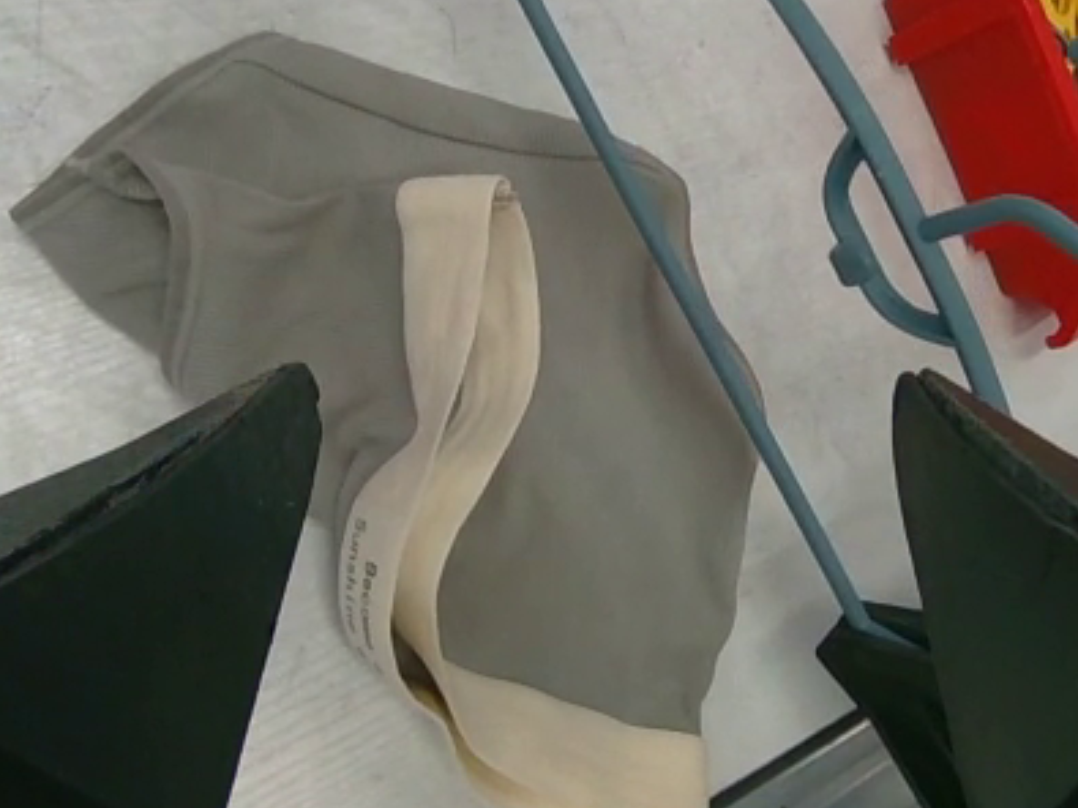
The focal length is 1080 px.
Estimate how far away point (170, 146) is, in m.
0.33
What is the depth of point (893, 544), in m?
0.43
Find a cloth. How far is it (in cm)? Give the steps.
Pixel: (539, 459)
Edge pixels: (204, 57), (707, 686)
Apparent size = √((707 − 204)² + (686 − 57)²) = 805 px
Physical size ≈ 27.0 cm
Depth = focal length × physical size / apparent size = 1080 × 27.0 / 805 = 36.2 cm
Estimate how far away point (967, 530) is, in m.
0.12
